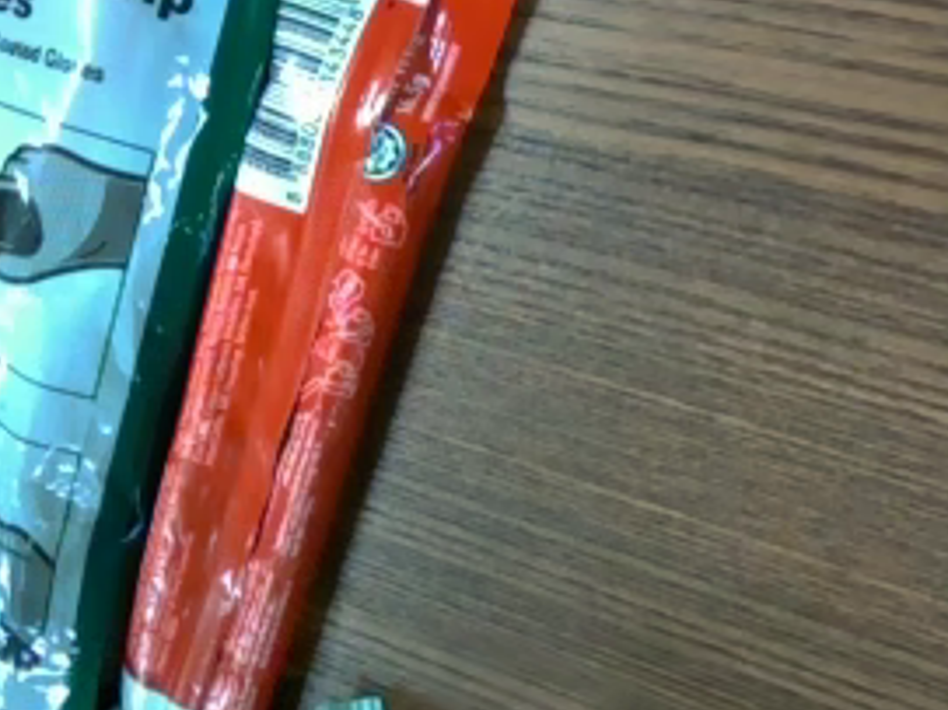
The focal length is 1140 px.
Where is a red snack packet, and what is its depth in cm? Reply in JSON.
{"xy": [393, 5], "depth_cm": 15.3}
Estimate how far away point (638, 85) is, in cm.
14.8
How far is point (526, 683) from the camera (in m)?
0.169
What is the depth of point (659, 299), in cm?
15.1
